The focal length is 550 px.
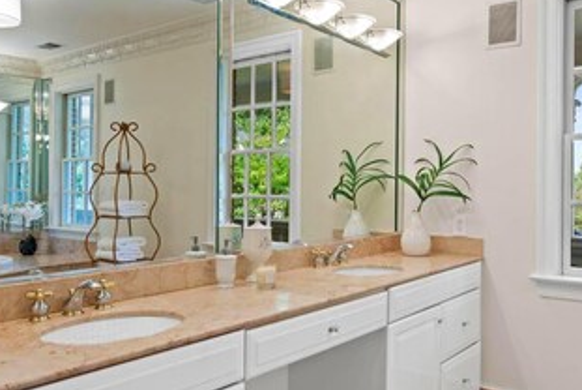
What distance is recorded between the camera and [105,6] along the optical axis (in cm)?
190

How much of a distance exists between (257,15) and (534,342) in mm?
2147

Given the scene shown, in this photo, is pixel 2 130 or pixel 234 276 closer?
pixel 2 130

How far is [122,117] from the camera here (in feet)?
6.34

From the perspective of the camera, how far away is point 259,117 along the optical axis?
2.48 m

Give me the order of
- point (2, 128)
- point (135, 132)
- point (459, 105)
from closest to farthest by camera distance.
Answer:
point (2, 128), point (135, 132), point (459, 105)

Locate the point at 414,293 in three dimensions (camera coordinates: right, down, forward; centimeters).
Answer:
(54, 43, 236)

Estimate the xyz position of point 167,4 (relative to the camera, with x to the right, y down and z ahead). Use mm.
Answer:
(-447, -698, 2060)

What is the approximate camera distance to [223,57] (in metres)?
2.23

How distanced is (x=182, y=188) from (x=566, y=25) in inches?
85.4

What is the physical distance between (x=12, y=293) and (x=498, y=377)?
7.98 ft

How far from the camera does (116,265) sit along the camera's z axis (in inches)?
74.3

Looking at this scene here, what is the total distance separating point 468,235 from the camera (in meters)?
3.02

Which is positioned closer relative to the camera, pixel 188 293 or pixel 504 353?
pixel 188 293

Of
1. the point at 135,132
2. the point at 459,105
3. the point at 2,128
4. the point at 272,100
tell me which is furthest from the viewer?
the point at 459,105

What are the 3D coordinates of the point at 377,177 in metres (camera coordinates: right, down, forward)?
(0.50, -0.10, 3.13)

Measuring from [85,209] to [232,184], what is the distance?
2.09ft

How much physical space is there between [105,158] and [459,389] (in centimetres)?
199

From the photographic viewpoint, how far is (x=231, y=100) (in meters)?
2.28

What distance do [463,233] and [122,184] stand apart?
6.30 feet

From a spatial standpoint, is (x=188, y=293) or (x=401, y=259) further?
(x=401, y=259)

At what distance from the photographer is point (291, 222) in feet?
8.73

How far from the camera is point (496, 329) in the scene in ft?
9.59
